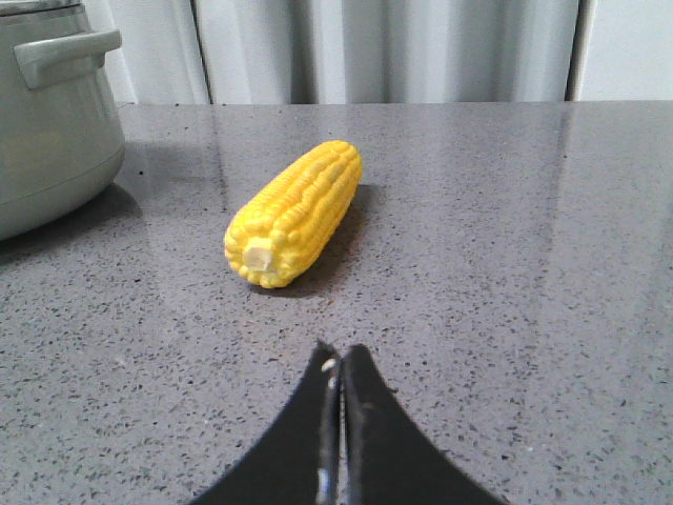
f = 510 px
Query: Distance, please: fingertips to the corn seen at <279, 234>.
(A) 250 millimetres
(B) 145 millimetres
Result: (B) 145 millimetres
